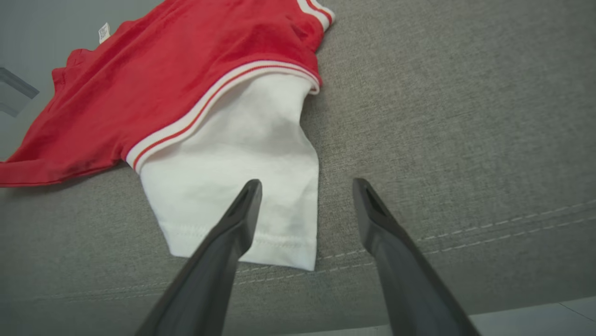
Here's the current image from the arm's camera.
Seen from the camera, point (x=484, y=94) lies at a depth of 11.2 centimetres.
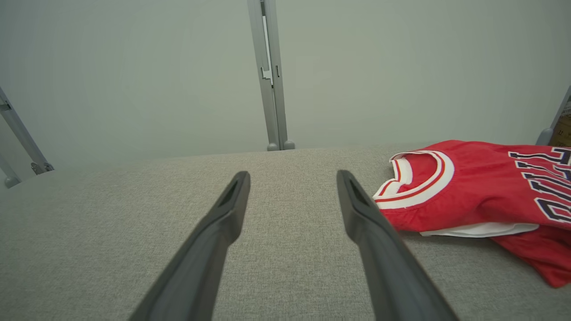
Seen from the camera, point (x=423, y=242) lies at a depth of 22.7 centimetres.
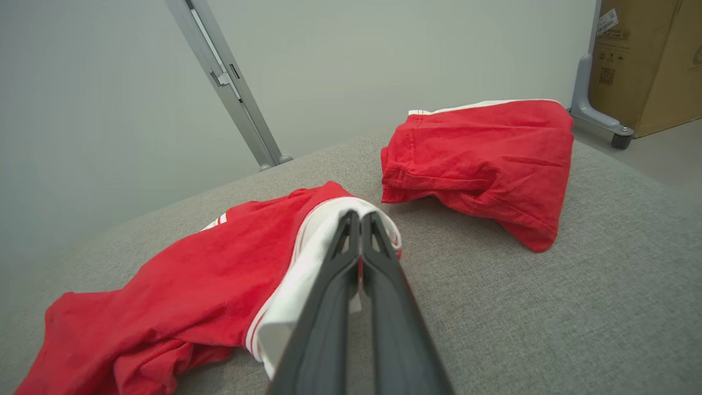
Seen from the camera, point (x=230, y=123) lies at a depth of 63.6 centimetres.
